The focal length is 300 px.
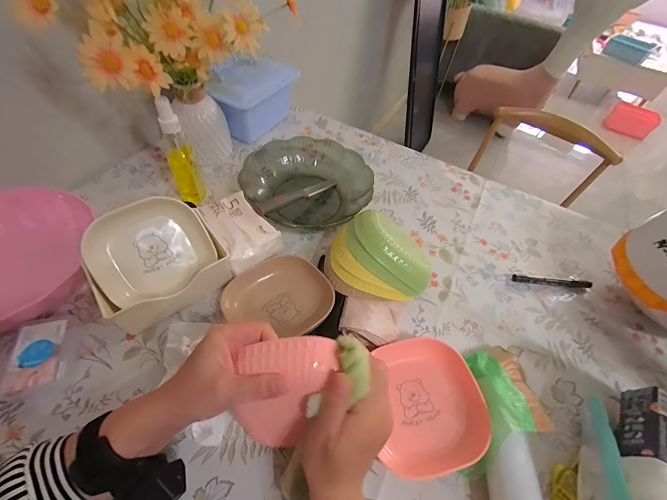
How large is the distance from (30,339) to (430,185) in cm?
69.0

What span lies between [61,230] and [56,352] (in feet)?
0.800

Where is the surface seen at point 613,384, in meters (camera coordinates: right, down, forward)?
(0.396, 0.191, 0.425)

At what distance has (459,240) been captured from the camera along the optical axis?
0.563 m

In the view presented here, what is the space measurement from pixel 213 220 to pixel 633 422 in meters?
0.594

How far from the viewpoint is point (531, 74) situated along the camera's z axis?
1.947 meters

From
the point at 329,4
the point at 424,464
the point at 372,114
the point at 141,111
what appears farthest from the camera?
the point at 372,114

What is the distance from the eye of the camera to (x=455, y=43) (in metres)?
2.164

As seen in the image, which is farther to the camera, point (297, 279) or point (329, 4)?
point (329, 4)

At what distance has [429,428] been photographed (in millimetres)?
364

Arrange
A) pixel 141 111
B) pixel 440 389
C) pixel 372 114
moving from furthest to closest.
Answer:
1. pixel 372 114
2. pixel 141 111
3. pixel 440 389

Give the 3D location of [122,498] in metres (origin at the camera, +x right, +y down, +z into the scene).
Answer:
(-0.185, 0.219, 0.263)

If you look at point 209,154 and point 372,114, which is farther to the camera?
point 372,114

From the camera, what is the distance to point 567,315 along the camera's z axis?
0.486 m

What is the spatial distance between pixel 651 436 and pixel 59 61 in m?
0.974

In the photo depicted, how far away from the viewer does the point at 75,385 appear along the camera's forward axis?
36.5cm

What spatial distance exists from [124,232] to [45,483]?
26.5cm

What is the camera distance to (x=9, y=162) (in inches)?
22.04

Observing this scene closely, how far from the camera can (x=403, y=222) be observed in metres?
0.581

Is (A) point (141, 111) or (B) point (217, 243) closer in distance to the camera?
(B) point (217, 243)

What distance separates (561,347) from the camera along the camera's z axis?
1.490 ft

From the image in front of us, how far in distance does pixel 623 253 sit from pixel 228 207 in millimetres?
614

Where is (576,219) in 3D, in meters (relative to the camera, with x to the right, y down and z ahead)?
(0.507, -0.064, 0.627)
